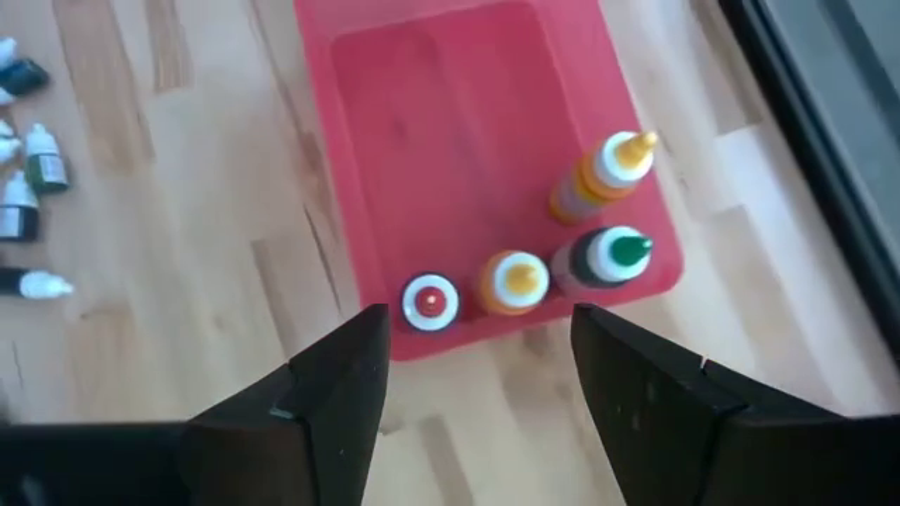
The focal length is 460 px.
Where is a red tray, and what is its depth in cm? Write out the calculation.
Pixel: (473, 92)
Edges: (335, 185), (630, 106)
Apparent size = √((630 - 335)² + (185 - 106)²) = 305 px
Real size ≈ 22.8 cm
Distance from the camera = focal length × real size / apparent size = 460 × 22.8 / 305 = 34.4 cm
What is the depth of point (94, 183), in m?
0.321
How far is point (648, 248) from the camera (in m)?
0.225
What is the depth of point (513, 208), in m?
0.333
